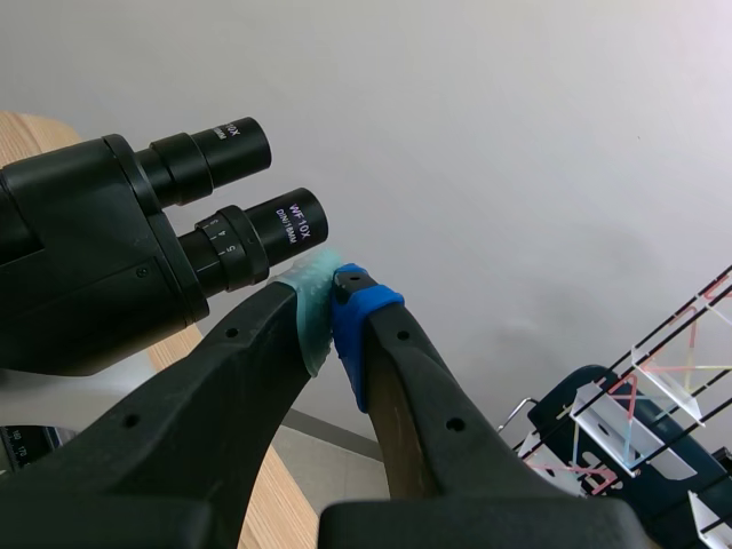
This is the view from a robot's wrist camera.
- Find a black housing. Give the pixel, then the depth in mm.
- x=80, y=263, 148 millimeters
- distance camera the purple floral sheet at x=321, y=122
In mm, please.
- No purple floral sheet in this image.
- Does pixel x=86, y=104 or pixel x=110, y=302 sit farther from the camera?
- Pixel x=86, y=104.
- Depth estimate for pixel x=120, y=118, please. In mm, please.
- Approximately 869 millimeters.
